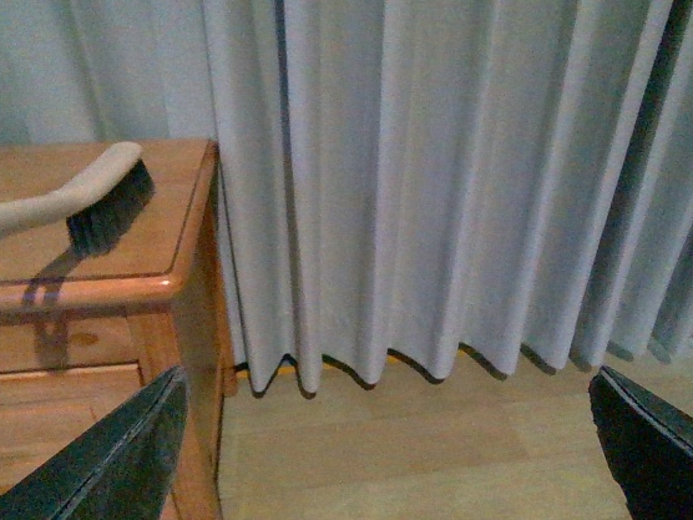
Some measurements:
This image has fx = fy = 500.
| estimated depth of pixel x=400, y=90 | 0.698 m |
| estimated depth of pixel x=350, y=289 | 0.923 m |
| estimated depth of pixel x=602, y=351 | 1.018 m |
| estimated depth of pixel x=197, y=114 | 0.729 m |
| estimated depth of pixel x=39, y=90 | 0.681 m |
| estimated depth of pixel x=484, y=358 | 1.032 m |
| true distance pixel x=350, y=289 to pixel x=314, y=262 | 0.138 m |
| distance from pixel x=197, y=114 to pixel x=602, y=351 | 0.897 m |
